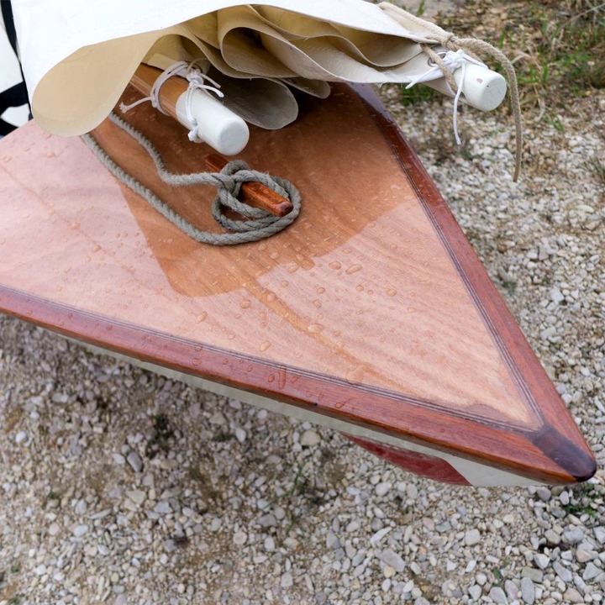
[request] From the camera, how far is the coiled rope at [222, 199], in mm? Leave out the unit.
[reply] 846
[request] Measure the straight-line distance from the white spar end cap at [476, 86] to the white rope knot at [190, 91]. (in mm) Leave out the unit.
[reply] 272
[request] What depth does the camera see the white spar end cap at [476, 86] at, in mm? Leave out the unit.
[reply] 810
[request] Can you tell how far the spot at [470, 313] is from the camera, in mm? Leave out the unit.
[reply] 746
